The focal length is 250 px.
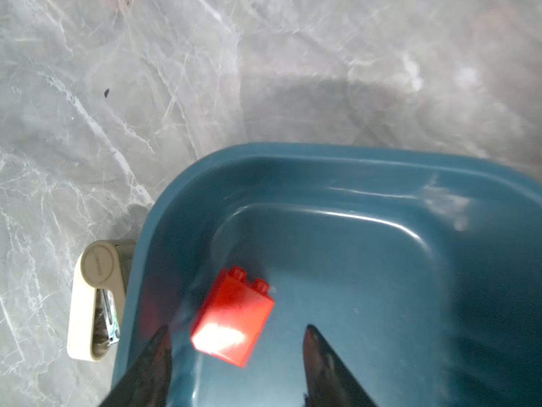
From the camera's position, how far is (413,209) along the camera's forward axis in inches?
5.61

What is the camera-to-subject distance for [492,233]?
112 mm

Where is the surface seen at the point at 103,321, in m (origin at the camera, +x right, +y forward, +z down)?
(-0.104, 0.142, 0.068)

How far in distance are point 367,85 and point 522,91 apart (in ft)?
0.282

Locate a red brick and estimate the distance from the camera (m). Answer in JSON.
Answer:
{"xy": [231, 317], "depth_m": 0.124}

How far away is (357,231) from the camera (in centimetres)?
15.2

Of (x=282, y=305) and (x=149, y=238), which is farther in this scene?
(x=282, y=305)

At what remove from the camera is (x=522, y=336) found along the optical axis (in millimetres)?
106

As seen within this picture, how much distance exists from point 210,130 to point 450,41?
16.4cm

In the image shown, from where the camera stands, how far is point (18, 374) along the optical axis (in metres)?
0.153

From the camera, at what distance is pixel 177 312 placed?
0.129 metres

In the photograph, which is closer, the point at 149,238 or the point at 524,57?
the point at 149,238

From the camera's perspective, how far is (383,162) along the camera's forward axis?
9.3 cm

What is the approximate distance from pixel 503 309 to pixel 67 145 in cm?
27.1

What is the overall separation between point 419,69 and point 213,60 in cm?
13.8

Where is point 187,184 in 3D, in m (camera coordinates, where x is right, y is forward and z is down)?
(-0.034, 0.095, -0.007)

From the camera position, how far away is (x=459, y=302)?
0.135 m
